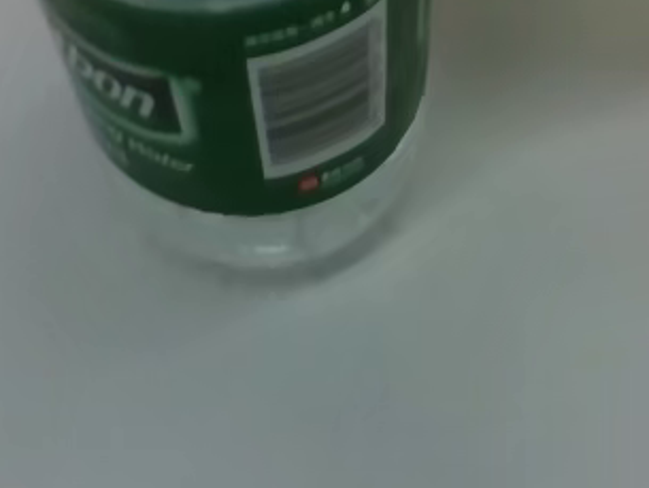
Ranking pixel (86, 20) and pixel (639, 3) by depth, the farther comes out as pixel (639, 3).
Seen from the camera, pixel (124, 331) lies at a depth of 23.0 centimeters.
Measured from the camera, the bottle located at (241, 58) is 17.1 centimeters away.
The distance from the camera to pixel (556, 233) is 23.7 centimeters.
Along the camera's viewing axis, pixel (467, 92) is 25.1 centimeters out.
